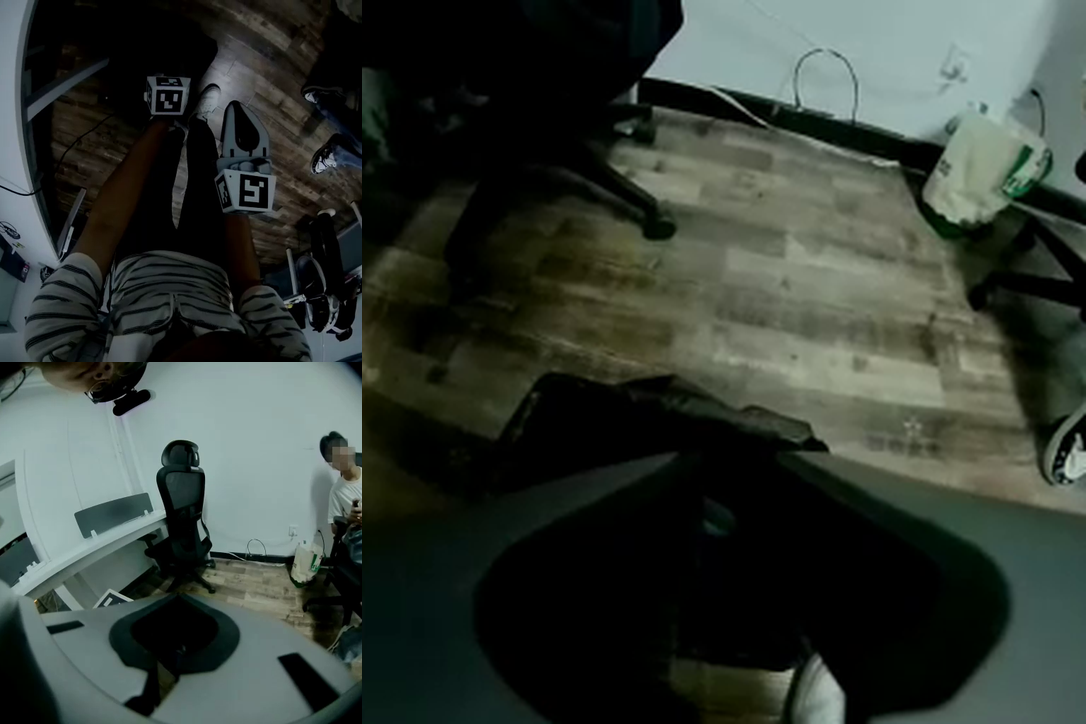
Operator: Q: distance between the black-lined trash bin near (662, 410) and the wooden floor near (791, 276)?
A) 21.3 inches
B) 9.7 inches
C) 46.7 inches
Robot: A
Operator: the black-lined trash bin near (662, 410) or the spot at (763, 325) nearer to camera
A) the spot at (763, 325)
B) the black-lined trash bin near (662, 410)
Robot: B
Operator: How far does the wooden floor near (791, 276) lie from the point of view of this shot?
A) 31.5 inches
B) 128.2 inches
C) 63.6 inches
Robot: A
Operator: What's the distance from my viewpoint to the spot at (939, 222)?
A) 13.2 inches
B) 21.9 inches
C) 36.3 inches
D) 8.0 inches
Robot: C
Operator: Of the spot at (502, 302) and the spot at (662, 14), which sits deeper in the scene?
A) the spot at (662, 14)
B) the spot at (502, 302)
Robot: B
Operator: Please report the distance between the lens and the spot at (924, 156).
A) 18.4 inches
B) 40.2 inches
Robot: B
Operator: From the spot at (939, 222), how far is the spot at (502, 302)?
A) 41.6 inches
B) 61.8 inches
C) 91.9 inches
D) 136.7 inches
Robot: A
